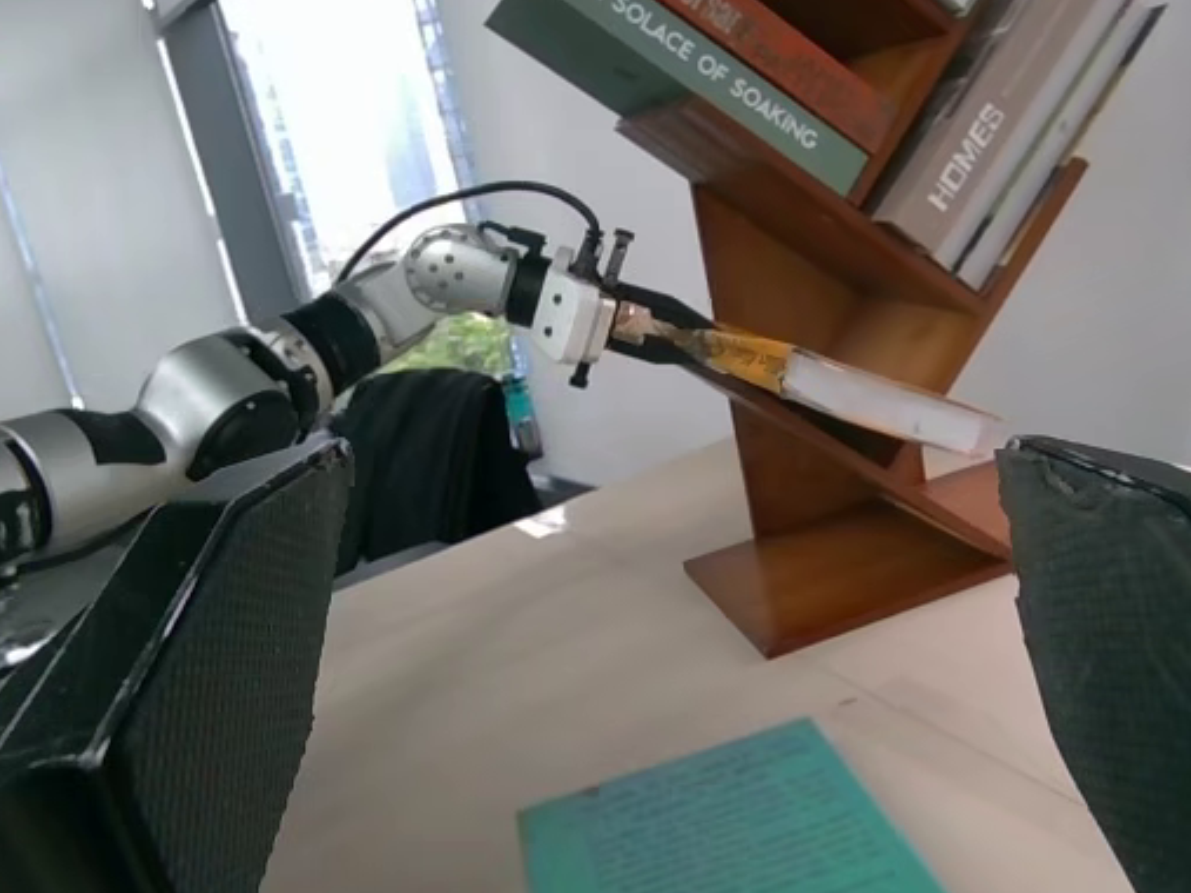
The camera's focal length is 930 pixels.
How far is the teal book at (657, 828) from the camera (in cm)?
40.9
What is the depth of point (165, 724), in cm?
6.2
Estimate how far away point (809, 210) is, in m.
0.550
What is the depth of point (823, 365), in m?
0.475
